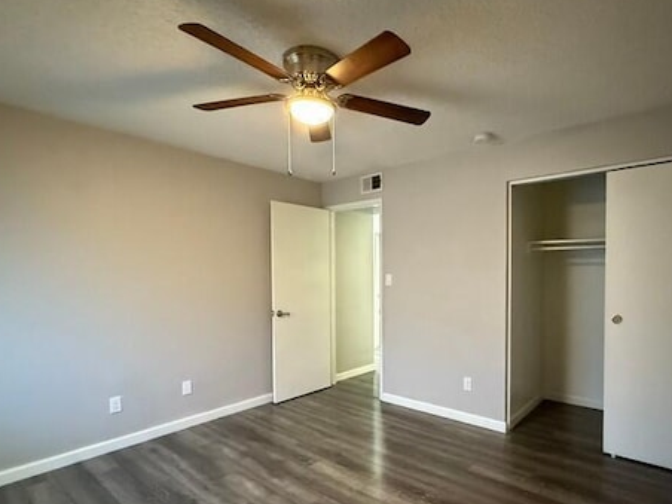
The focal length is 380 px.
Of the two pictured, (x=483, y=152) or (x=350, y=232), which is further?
(x=350, y=232)

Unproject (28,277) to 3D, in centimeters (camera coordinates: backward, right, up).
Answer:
(-283, -201, -20)

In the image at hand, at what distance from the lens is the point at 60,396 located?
287cm

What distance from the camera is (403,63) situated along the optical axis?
2012 millimetres

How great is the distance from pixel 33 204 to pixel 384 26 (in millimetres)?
2590

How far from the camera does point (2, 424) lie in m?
2.67

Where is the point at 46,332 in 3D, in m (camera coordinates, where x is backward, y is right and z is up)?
(-2.86, -1.96, -0.58)

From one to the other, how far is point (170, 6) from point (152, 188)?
1.91 meters

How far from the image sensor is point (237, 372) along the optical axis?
3806 mm

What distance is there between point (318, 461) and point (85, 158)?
9.13 ft

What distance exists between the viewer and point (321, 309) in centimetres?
441

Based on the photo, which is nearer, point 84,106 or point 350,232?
point 84,106

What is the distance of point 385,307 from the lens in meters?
3.90

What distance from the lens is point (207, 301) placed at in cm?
366

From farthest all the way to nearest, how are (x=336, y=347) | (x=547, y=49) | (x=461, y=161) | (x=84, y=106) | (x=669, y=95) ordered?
(x=336, y=347) → (x=461, y=161) → (x=84, y=106) → (x=669, y=95) → (x=547, y=49)

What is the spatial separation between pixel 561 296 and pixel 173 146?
391cm

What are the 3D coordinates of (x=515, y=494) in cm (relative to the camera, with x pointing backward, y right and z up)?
(-206, 110, -149)

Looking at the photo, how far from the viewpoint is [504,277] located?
3.00m

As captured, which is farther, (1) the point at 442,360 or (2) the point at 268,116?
(1) the point at 442,360

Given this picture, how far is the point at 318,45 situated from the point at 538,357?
3.39 m

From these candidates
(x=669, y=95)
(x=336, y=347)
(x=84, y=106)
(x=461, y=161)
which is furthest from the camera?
(x=336, y=347)

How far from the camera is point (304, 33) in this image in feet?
6.03

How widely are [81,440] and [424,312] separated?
289 centimetres
